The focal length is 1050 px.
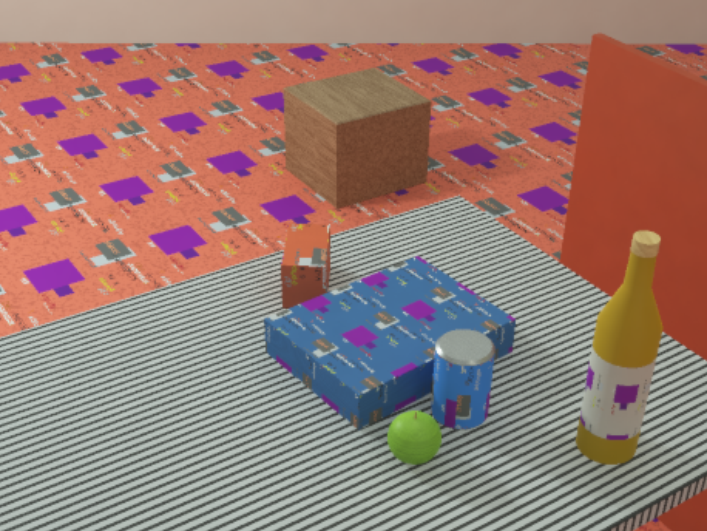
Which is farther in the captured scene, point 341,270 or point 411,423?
point 341,270

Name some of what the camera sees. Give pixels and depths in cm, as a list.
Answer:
- can (462, 378): 126.7 cm
- bottle (622, 361): 118.0 cm
- box (380, 337): 138.6 cm

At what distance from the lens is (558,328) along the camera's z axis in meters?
1.508

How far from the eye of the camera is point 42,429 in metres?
1.312

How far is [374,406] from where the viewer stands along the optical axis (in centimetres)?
131.2

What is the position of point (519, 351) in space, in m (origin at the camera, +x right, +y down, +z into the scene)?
(0.233, 0.120, 1.459)

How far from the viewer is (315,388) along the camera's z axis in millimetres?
1368

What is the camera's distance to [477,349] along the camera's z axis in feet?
4.189

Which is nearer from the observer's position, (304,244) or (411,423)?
(411,423)

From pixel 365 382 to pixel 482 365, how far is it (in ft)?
0.493

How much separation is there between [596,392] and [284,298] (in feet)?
1.665

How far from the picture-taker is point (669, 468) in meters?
1.256

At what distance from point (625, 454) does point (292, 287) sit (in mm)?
536

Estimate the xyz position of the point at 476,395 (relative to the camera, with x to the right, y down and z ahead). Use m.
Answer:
(0.151, 0.161, 1.285)

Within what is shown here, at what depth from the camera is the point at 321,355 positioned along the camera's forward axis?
1.351 metres

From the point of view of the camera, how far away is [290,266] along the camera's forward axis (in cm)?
150.4

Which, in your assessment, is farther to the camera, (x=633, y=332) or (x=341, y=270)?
(x=341, y=270)

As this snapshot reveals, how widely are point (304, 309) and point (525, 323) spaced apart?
32.7cm
